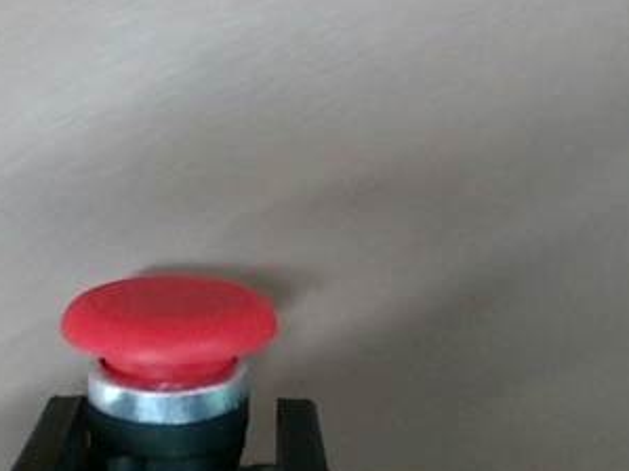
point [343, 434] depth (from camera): 186 mm
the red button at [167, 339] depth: 138 mm
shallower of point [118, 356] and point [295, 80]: point [118, 356]
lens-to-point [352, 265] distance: 179 mm
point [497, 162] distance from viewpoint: 177 mm
